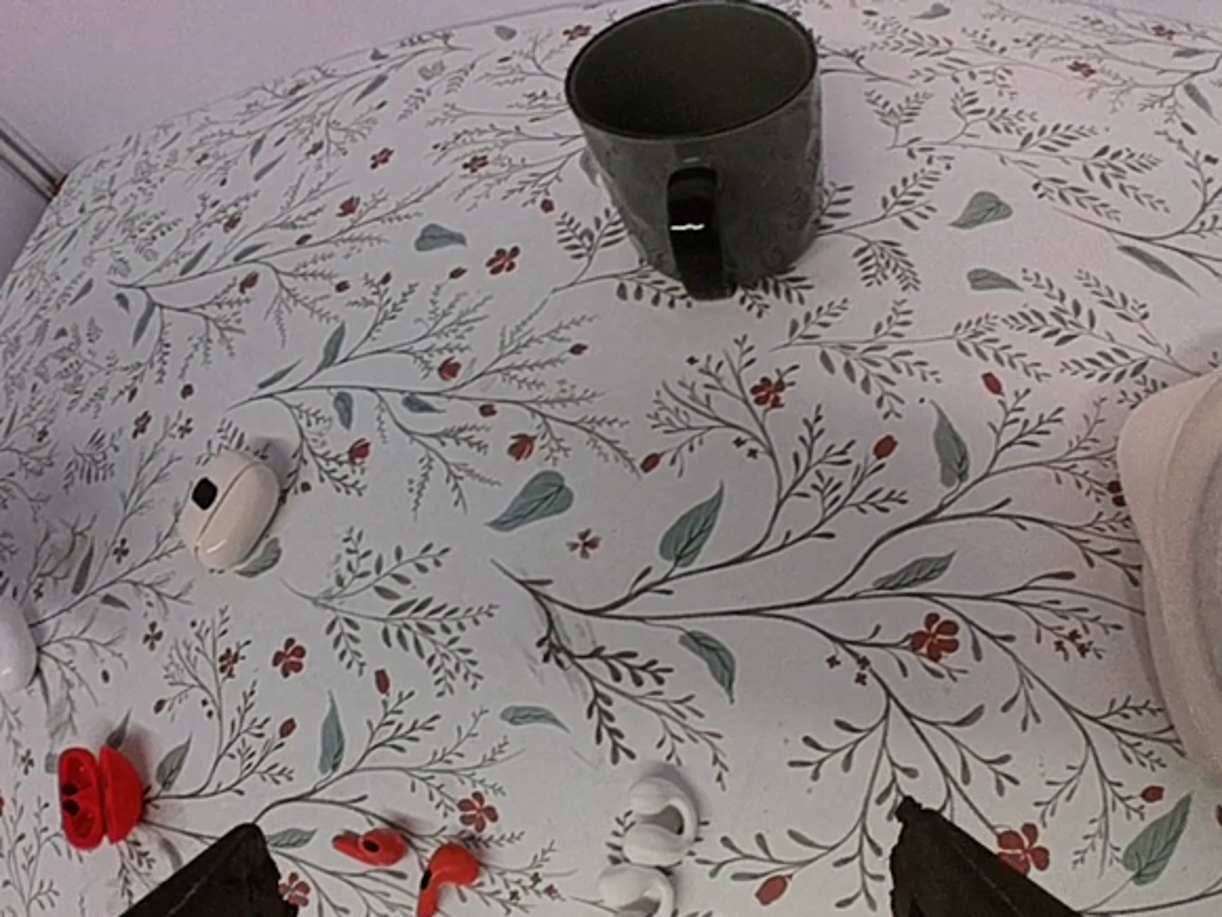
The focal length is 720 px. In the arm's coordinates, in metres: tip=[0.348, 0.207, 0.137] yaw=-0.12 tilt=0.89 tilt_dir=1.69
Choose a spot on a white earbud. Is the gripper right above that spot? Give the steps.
White earbud: at (641, 894)
Where the gripper would land: (703, 827)
Error right in the image ≈ -0.019 m
Error up in the image ≈ -0.020 m
Image right, in the arm's axes = (cos(yaw), sin(yaw)) = (cos(-0.12), sin(-0.12)) = (0.993, -0.120)
Image up, in the arm's axes = (-sin(yaw), cos(yaw)) = (0.120, 0.993)
Move = error right * image right + error up * image up = -0.019 * (0.993, -0.120) + (-0.020) * (0.120, 0.993) = (-0.021, -0.018) m
Target = tip + move = (0.348, 0.207) + (-0.021, -0.018) = (0.327, 0.189) m
Length of the move = sqrt((-0.021)^2 + (-0.018)^2) = 0.028 m
Lined up (within 0.02 m)? 0.028 >= 0.02, so no
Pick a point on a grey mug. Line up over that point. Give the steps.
Grey mug: at (696, 93)
Where the gripper would land: (703, 827)
Error right in the image ≈ 0.034 m
Error up in the image ≈ 0.265 m
Image right, in the arm's axes = (cos(yaw), sin(yaw)) = (cos(-0.12), sin(-0.12)) = (0.993, -0.120)
Image up, in the arm's axes = (-sin(yaw), cos(yaw)) = (0.120, 0.993)
Move = error right * image right + error up * image up = 0.034 * (0.993, -0.120) + 0.265 * (0.120, 0.993) = (0.066, 0.259) m
Target = tip + move = (0.348, 0.207) + (0.066, 0.259) = (0.414, 0.466) m
Length of the move = sqrt(0.066^2 + 0.259^2) = 0.267 m
Already lined up (within 0.02 m)? 0.267 >= 0.02, so no
